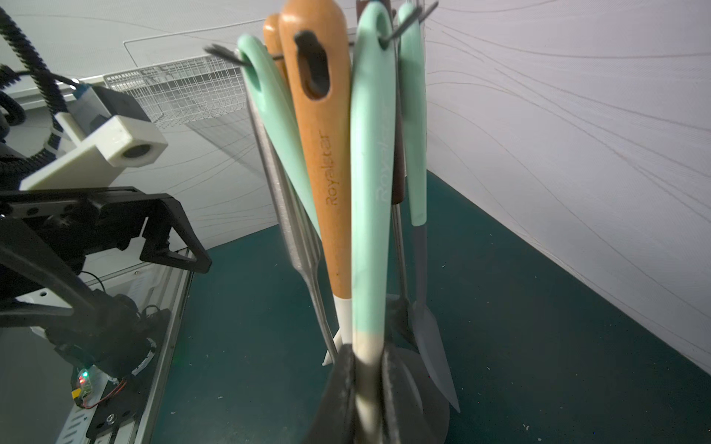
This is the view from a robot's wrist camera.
[INFO] point (606, 207) distance to camera: 0.391 m.
[INFO] closer one (point (540, 399), point (511, 117)): Point (540, 399).
[INFO] point (207, 211) camera distance: 0.659 m.
[INFO] distance camera to point (187, 418): 0.371 m.
